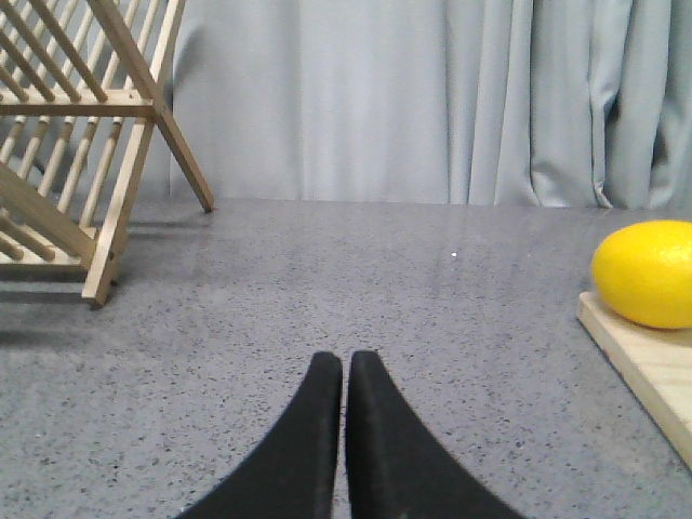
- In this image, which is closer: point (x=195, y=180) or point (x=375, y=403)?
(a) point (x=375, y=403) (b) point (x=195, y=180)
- (a) point (x=375, y=403)
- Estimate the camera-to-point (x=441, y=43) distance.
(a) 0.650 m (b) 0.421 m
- (a) 0.650 m
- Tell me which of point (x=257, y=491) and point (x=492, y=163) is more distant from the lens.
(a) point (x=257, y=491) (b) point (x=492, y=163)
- (b) point (x=492, y=163)
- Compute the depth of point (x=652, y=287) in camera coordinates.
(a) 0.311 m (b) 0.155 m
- (a) 0.311 m
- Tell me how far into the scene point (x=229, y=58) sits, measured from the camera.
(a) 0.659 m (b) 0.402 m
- (a) 0.659 m
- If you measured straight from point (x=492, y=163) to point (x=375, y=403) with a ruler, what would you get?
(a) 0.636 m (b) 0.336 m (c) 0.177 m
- (a) 0.636 m
